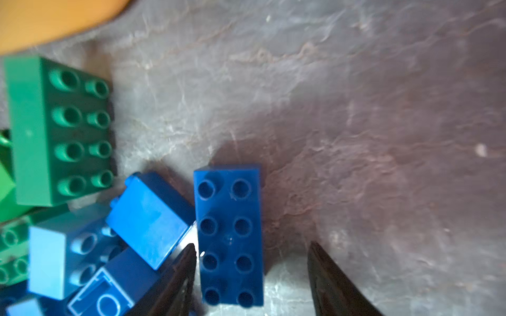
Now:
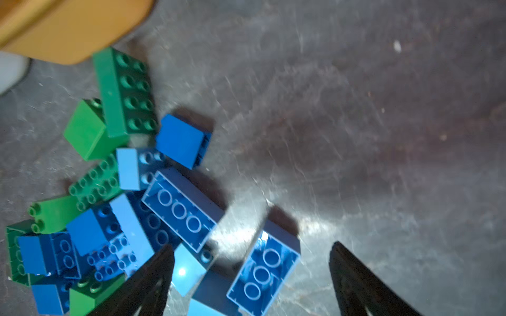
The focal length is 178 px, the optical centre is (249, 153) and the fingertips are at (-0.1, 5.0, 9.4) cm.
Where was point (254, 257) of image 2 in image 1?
out of view
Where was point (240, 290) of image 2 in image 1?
out of view
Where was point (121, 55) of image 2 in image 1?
[60, 71]
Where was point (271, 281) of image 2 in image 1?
out of view
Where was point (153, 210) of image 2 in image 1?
out of view
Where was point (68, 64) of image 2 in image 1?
out of view
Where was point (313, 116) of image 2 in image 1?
[350, 216]
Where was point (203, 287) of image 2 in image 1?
out of view
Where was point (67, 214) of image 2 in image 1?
out of view
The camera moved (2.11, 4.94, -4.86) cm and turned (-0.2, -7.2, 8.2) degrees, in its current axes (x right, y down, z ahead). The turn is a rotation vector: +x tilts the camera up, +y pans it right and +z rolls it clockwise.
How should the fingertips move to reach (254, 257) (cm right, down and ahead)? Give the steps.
Match in image 1: out of view, so can't triangulate
Depth by eye ≈ 13.9 cm
Right of the camera ≈ 0.4 cm
Down from the camera ≈ 7.7 cm
Offset = (right, down, depth) - fingertips = (0.4, 7.7, 13.9) - (-0.1, 5.0, 9.4) = (0.5, 2.7, 4.5) cm
If I closed now, would that point be between the fingertips? no
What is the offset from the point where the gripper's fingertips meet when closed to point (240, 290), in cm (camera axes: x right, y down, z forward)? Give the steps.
Match in image 1: out of view, so can't triangulate
Depth by eye ≈ 14.3 cm
Right of the camera ≈ -0.8 cm
Down from the camera ≈ 10.4 cm
Offset = (right, down, depth) - fingertips = (-0.8, 10.4, 14.3) - (-0.1, 5.0, 9.4) = (-0.7, 5.4, 4.9) cm
If I closed now, would that point be between the fingertips? no
